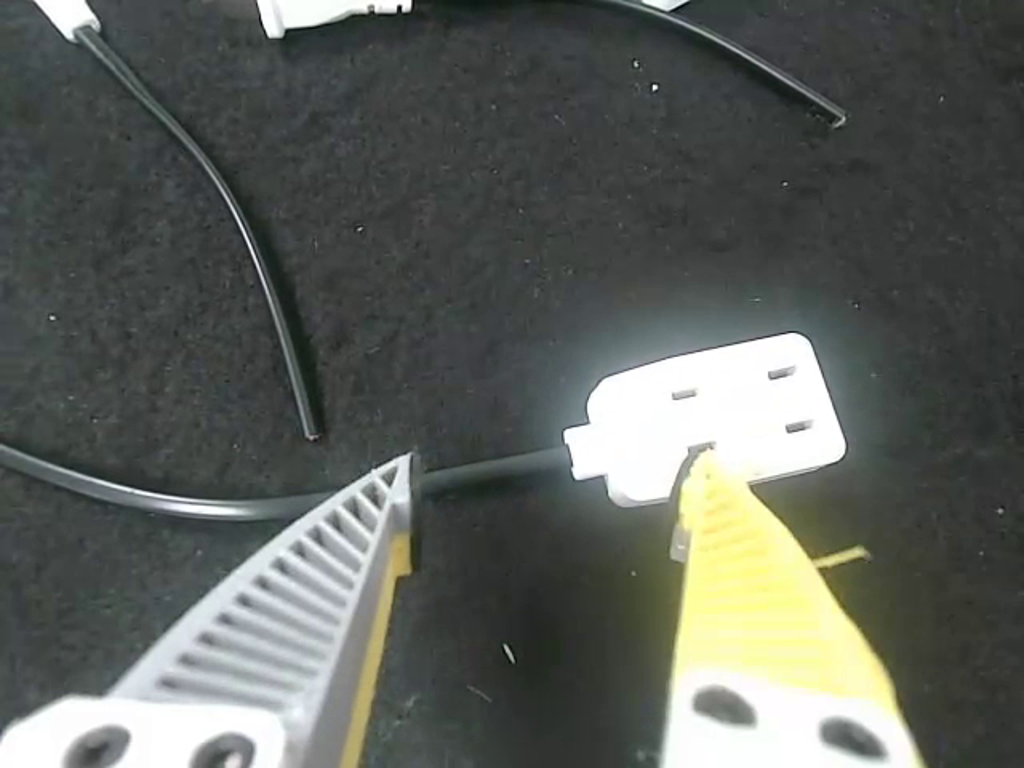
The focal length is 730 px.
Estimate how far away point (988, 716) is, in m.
0.154
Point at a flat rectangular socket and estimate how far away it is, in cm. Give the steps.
Location: (711, 418)
Opposite edges: (568, 449), (828, 396)
Span in the image = √((828 - 568)² + (449 - 396)²) = 265 px
Actual span ≈ 5.6 cm
Depth = focal length · actual span / span in the image = 730 · 5.6 / 265 = 15.4 cm
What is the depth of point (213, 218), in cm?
17.7
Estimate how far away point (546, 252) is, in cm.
18.2
